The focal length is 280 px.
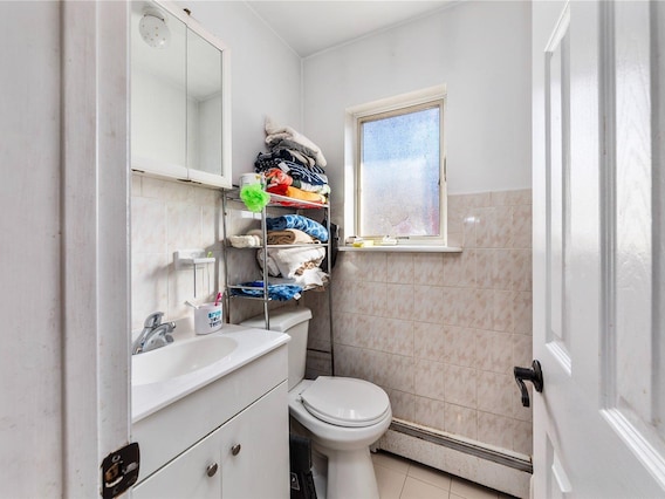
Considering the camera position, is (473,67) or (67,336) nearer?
(67,336)

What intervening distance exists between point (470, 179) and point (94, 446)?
1.58m

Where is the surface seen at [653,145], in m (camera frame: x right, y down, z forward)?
(0.32, -0.10, 0.27)

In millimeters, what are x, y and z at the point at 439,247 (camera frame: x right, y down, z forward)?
(549, -9, 1428)

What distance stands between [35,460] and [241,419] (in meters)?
0.73

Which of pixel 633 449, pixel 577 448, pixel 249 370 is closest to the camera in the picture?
pixel 633 449

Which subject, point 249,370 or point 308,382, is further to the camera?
point 308,382

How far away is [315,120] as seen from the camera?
181 centimetres

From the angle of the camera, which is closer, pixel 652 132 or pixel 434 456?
pixel 652 132

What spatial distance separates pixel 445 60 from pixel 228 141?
1188 mm

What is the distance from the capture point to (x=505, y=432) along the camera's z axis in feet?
4.34

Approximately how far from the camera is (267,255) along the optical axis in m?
1.37

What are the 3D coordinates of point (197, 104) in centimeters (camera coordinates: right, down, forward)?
(-58, -62, 121)

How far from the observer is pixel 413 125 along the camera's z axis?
167 cm

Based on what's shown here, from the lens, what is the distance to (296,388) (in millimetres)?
1421

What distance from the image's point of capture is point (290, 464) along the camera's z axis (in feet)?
3.95

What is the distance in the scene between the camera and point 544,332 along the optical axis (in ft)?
1.93

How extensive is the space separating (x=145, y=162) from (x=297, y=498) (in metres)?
1.46

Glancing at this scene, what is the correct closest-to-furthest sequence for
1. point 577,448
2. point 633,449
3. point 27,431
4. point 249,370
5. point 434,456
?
point 27,431, point 633,449, point 577,448, point 249,370, point 434,456

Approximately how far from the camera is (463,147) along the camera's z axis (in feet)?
4.72

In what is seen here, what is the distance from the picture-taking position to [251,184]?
48.4 inches

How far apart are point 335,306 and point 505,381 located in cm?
95

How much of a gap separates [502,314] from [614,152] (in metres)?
1.18
